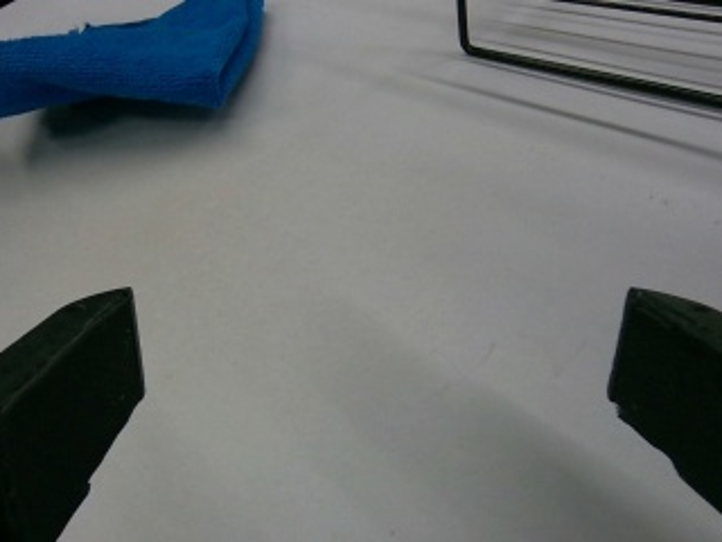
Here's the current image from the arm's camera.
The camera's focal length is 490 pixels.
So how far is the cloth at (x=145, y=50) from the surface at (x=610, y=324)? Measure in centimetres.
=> 24 centimeters
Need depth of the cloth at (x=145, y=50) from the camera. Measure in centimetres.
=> 24 centimeters
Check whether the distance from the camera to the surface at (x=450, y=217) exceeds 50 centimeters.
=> nope
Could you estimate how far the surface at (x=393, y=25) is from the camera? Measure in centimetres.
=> 28 centimeters
